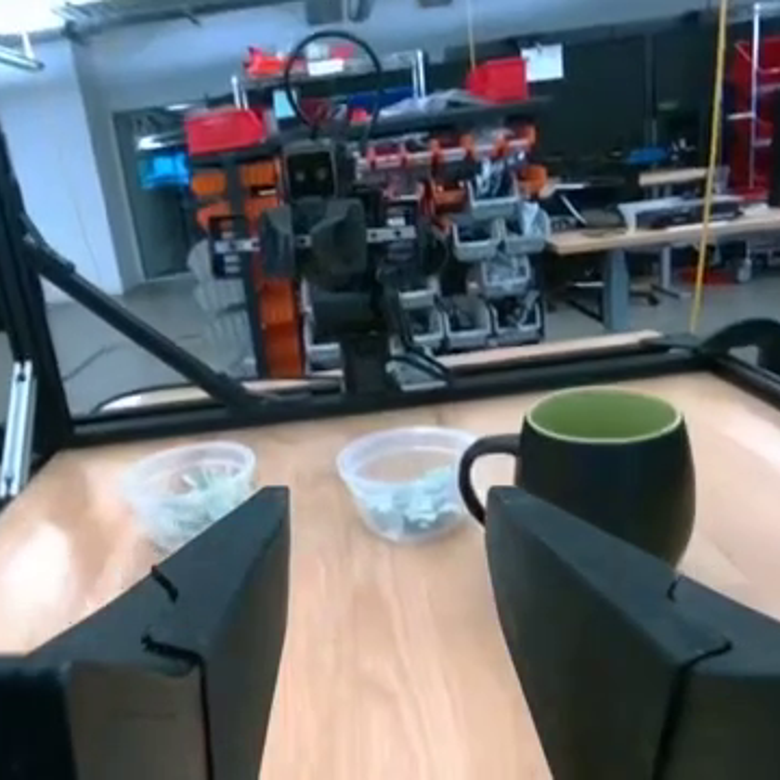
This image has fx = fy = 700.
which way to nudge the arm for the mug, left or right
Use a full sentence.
To line up with the mug, the gripper must shift right.
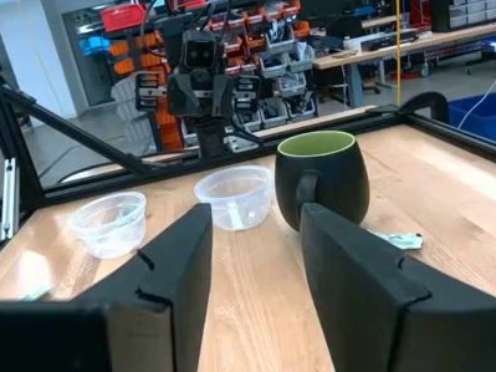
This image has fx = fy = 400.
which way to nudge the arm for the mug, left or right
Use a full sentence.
To line up with the mug, the gripper must shift right.
